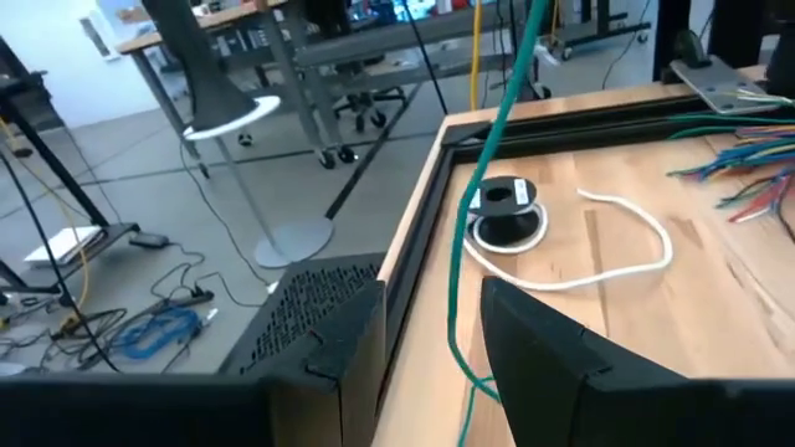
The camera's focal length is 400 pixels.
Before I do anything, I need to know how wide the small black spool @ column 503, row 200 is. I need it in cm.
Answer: 4.7 cm
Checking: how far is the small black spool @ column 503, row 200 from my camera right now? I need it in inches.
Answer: 14.1 in
